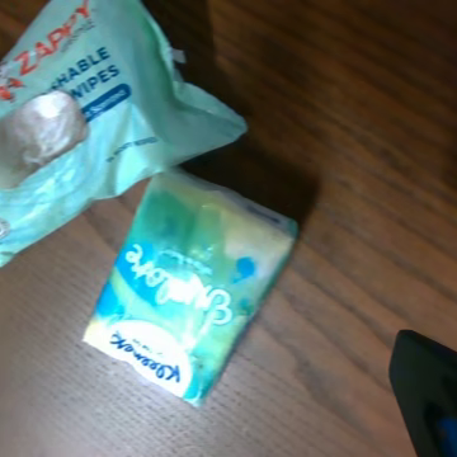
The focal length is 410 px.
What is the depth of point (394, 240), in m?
0.143
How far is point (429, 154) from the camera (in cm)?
13.5
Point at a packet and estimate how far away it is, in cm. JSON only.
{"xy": [205, 251], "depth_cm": 13.5}
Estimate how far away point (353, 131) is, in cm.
14.0
